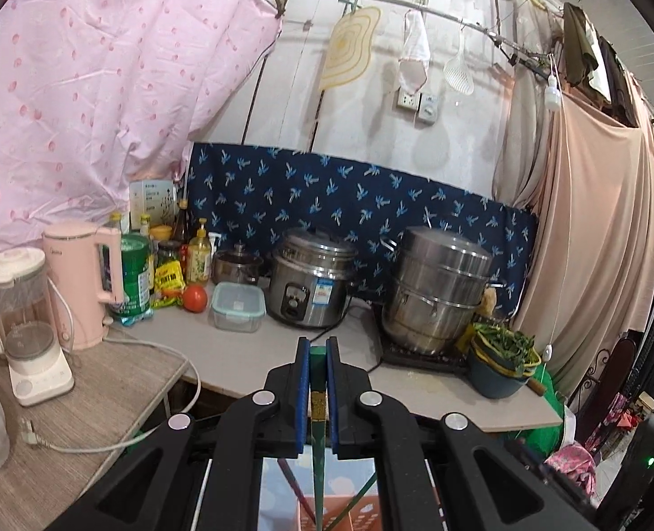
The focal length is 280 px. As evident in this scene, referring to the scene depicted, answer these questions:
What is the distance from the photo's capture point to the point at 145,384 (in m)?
0.386

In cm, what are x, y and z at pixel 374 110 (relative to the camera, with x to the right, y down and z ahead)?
(19.9, -63.0, 98.4)

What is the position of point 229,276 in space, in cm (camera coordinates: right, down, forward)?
(-33.2, 3.7, 90.1)

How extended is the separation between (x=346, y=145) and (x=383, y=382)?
2.839 feet

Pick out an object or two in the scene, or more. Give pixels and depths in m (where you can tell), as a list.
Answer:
- rice cooker [309, 280]: 0.742 m
- tomato [194, 298]: 0.715 m
- pink slotted utensil basket [344, 524]
- counter [236, 354]: 0.606 m
- green chopstick [317, 412]

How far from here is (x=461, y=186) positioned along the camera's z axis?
1047mm

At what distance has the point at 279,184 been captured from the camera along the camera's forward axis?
972 millimetres

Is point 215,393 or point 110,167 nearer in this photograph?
point 215,393

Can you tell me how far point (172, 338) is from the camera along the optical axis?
58.5 centimetres

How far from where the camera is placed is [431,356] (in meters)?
0.712

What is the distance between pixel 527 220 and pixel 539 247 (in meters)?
0.130

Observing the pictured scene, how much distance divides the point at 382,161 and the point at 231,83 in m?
0.691

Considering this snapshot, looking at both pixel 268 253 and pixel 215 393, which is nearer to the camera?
pixel 215 393

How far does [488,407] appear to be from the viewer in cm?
58.1

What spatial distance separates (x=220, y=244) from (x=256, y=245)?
14.9 cm

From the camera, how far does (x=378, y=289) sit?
110.0 cm

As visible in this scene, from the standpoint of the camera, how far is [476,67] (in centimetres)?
89.1

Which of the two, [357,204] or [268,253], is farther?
[268,253]
